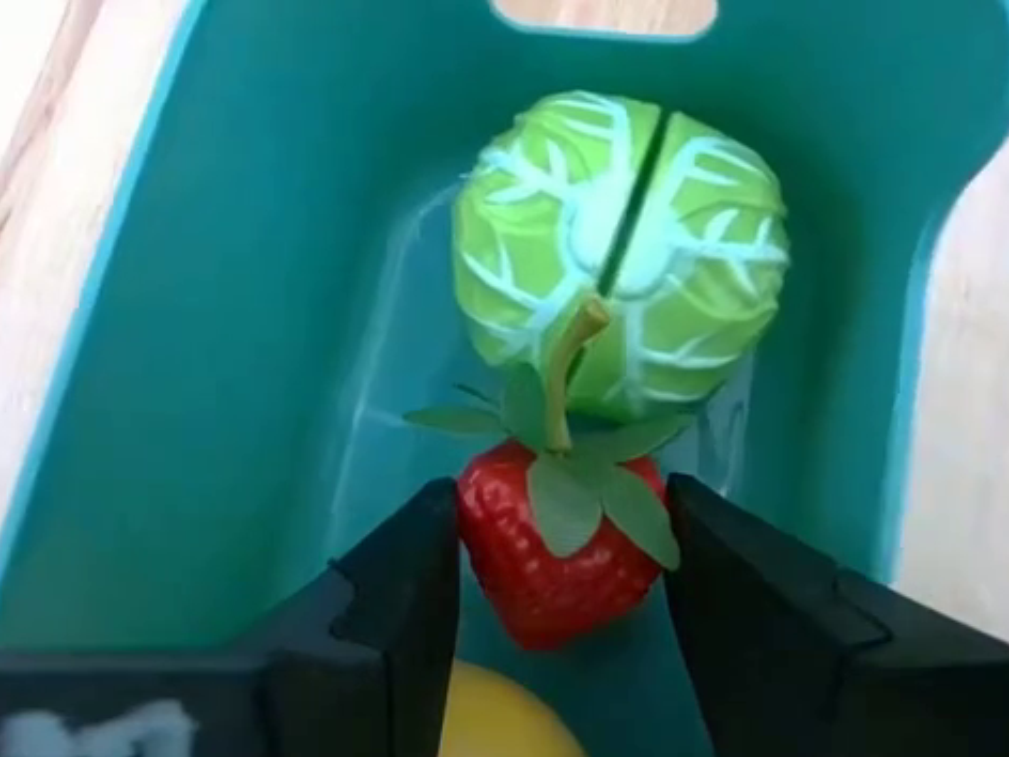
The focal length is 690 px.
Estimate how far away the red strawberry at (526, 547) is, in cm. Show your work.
Physical span ≈ 2.7 cm
Edge pixels: (458, 485), (607, 621)
Span in the image = √((607 - 458)² + (621 - 485)²) = 202 px
Depth = focal length · physical span / span in the image = 690 · 2.7 / 202 = 9.2 cm
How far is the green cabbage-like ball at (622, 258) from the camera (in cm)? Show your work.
Physical span ≈ 4.8 cm
Edge pixels: (468, 182), (763, 329)
Span in the image = √((763 - 468)² + (329 - 182)²) = 330 px
Depth = focal length · physical span / span in the image = 690 · 4.8 / 330 = 10.0 cm
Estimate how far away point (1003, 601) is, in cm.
11.7
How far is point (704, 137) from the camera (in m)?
0.10
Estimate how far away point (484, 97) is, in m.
0.13
